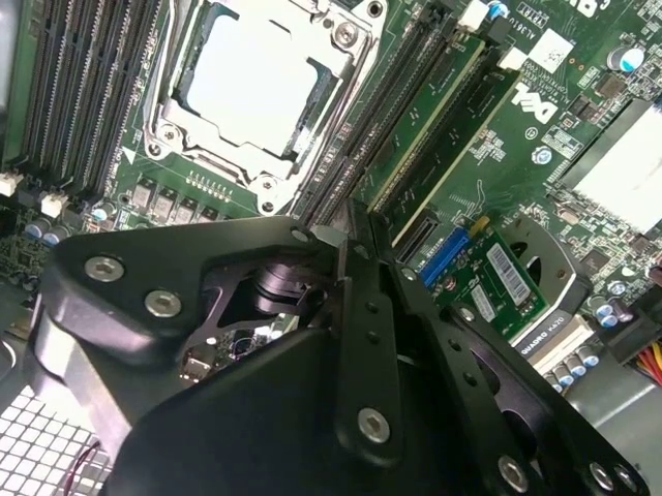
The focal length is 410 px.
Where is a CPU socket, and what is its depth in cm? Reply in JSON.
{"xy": [259, 80], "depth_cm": 15.9}
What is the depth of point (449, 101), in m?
0.167
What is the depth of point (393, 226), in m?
0.178
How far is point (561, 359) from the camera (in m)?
0.217
